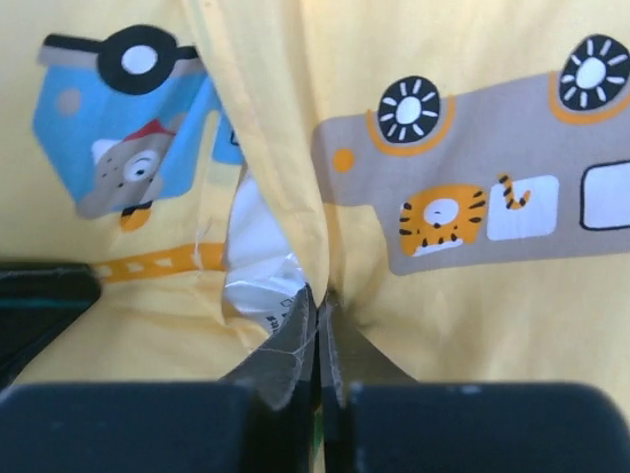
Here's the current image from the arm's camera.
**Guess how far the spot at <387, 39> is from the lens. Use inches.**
4.6 in

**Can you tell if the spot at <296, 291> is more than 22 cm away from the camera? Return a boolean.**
False

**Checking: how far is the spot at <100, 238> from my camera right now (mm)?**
135 mm

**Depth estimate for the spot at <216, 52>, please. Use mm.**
116 mm

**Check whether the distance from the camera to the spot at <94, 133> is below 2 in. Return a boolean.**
False

